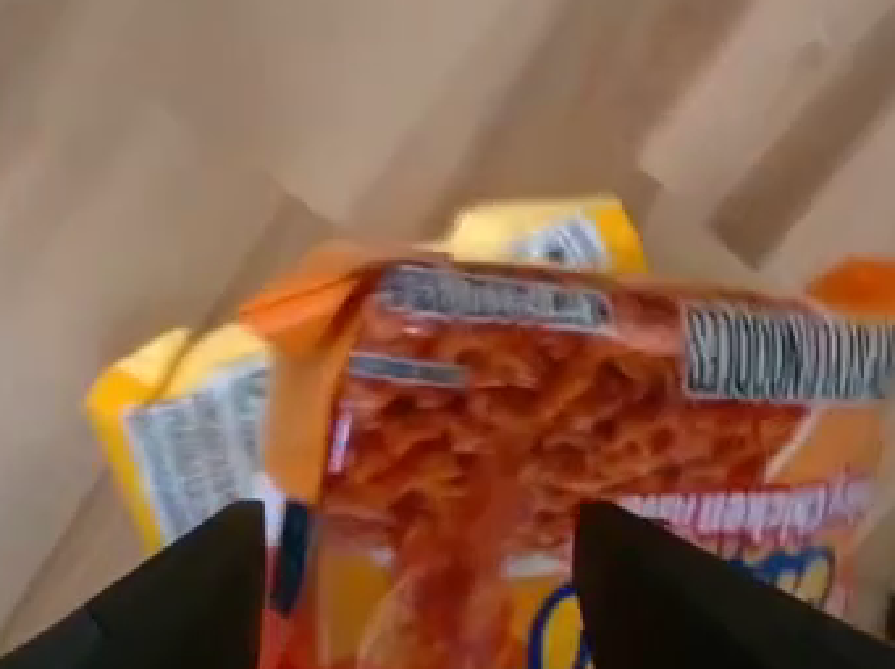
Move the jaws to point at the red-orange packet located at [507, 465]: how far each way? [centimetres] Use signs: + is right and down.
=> (1.1, -0.7)
